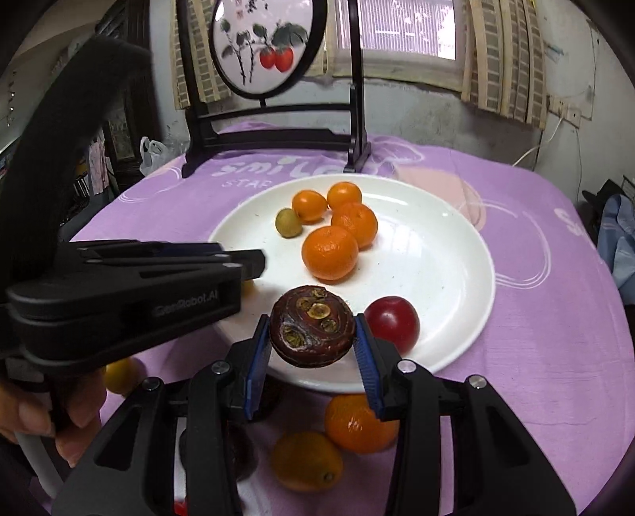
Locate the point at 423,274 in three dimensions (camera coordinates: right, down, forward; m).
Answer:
(0.097, 0.013, 0.202)

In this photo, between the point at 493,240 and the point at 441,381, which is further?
the point at 493,240

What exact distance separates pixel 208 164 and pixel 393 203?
1.320 ft

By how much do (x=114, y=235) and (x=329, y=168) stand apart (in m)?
0.37

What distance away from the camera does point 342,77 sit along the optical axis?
773 mm

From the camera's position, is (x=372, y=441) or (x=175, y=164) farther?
(x=175, y=164)

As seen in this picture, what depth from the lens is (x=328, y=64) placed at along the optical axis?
29.26 inches

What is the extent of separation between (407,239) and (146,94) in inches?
64.32

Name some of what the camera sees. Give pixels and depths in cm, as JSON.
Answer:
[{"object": "red fruit", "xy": [393, 324], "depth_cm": 13.3}, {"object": "orange fruit", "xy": [357, 427], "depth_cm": 10.3}, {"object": "dark brown fruit", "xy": [311, 326], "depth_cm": 10.6}]

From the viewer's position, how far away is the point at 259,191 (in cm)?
32.7

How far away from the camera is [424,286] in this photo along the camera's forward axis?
0.19m

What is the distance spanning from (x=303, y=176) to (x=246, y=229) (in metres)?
0.15

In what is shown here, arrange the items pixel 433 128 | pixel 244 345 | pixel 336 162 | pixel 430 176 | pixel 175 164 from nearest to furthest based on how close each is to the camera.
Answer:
pixel 244 345, pixel 430 176, pixel 336 162, pixel 175 164, pixel 433 128

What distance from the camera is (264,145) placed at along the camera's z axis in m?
0.42

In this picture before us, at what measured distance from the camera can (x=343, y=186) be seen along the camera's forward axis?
0.848ft

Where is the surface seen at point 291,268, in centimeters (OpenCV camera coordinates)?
(-2.0, 0.8, 22.2)

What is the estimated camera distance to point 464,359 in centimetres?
14.6

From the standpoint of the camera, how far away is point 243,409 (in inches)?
2.52
